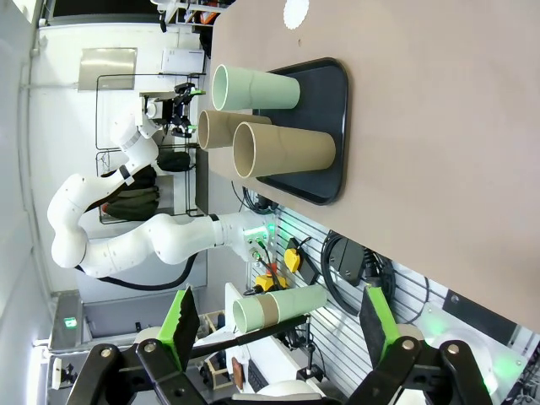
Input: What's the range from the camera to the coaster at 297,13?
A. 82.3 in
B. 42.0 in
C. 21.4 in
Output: C
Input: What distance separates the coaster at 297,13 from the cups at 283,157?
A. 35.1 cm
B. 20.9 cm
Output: A
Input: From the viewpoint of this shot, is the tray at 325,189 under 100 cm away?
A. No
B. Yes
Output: B
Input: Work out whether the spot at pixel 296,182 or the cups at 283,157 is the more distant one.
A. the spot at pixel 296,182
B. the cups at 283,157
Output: A
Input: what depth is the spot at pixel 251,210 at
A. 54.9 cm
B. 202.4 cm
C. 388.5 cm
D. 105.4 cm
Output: D
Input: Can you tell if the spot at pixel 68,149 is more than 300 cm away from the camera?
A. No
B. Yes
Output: B
